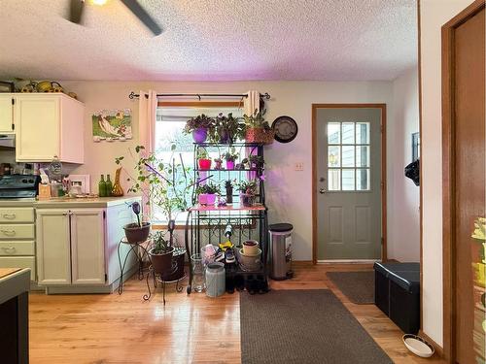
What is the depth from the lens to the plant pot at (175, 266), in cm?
256.1
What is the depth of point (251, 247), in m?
2.469
